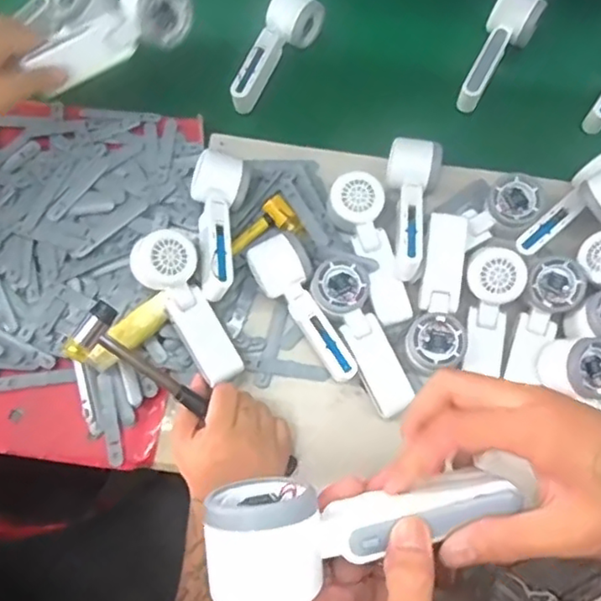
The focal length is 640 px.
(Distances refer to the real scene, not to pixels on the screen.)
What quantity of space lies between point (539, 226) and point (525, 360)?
0.145 m

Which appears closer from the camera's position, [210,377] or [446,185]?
[210,377]

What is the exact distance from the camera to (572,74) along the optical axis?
2.621ft

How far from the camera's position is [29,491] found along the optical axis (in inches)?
39.47

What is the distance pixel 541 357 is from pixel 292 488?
403 mm

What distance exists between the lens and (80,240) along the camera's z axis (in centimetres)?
69.8

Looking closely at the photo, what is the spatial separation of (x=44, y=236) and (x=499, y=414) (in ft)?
1.805

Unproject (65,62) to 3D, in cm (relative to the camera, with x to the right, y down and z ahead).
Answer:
(-22.2, -22.5, 60.2)

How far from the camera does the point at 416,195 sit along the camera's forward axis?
0.668 metres

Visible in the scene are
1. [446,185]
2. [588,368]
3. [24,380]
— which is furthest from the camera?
[446,185]

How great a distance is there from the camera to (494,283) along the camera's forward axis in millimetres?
639

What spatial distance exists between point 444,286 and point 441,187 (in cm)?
13.7

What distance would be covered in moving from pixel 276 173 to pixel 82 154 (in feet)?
0.739

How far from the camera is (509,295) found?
639mm

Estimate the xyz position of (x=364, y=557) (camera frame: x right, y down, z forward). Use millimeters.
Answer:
(33, 130, 322)

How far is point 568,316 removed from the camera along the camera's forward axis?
0.654 metres

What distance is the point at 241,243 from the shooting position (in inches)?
27.05

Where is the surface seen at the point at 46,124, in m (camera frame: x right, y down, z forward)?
(-0.299, -0.207, 0.747)

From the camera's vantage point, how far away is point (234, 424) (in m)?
0.584

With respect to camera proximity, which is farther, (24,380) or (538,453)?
(24,380)

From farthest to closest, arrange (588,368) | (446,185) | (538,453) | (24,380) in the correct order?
(446,185) > (24,380) > (588,368) > (538,453)

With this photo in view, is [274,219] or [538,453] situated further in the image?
[274,219]
